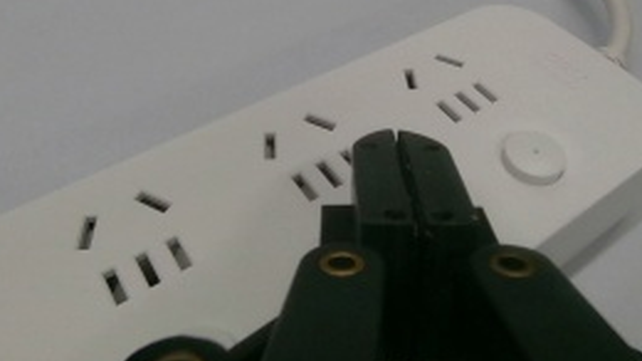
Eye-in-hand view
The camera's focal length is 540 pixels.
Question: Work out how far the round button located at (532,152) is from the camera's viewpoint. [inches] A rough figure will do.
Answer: 5 inches

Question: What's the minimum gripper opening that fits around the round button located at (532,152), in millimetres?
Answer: 15 millimetres

